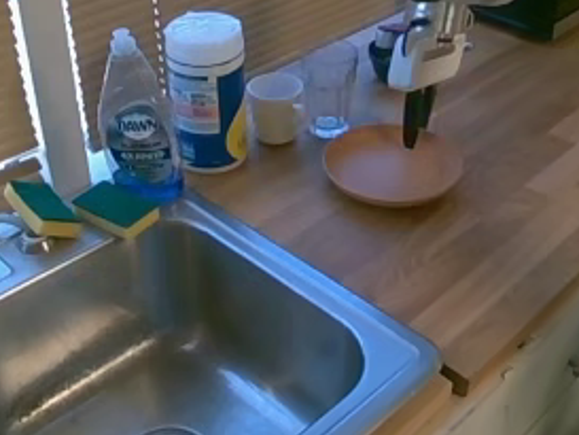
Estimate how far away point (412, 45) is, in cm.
114.2
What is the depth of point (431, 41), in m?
1.18
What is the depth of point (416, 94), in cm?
120.9
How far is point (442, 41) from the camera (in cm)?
119.7
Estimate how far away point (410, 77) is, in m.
1.15
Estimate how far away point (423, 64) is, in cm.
117.6
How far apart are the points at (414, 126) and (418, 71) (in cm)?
9.9
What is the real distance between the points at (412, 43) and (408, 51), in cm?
1.3
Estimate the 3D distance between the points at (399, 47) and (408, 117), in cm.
13.2
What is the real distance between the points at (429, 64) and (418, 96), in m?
0.05
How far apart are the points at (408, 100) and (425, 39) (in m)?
0.10
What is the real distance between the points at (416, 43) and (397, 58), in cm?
3.2
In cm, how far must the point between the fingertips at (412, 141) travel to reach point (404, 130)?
3.3
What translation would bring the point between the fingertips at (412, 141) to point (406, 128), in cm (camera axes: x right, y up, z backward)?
-1.4, 1.9, 2.7
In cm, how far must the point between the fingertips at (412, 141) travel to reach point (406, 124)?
4.2
